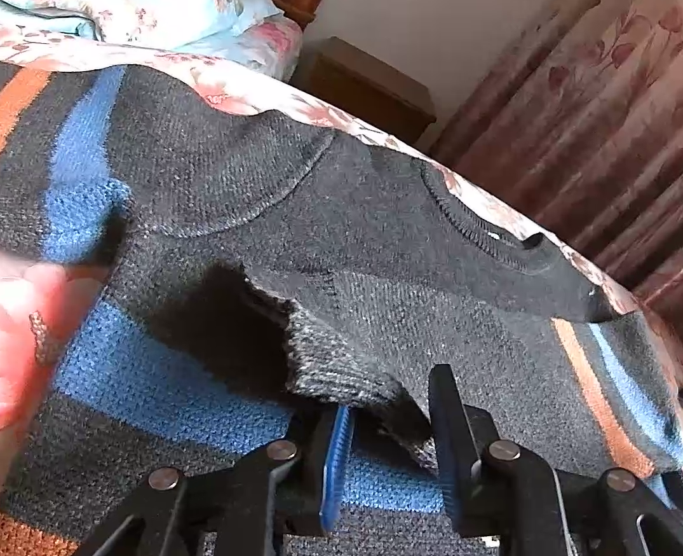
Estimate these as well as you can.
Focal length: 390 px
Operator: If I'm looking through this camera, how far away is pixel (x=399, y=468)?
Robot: 13.5 centimeters
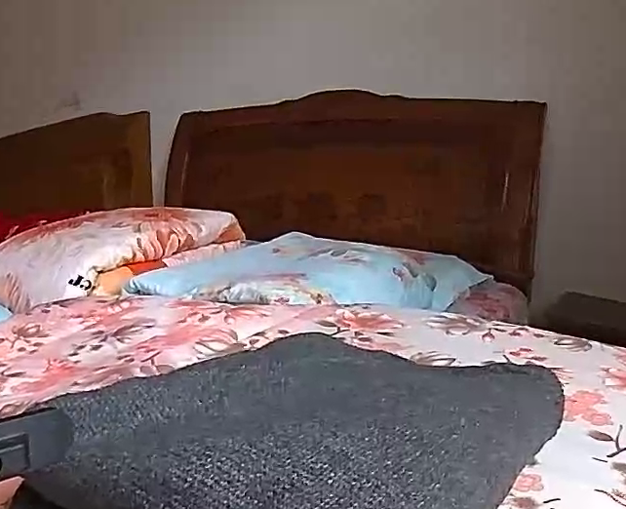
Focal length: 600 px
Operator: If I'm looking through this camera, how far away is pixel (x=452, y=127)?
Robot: 195.0 centimeters
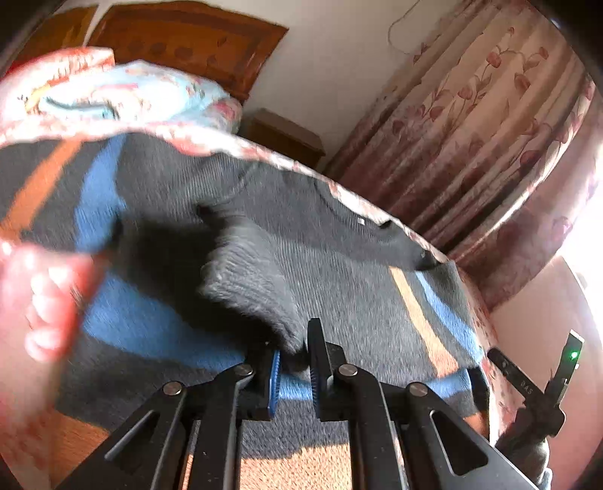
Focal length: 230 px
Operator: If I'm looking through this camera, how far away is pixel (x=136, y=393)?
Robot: 7.5 centimeters
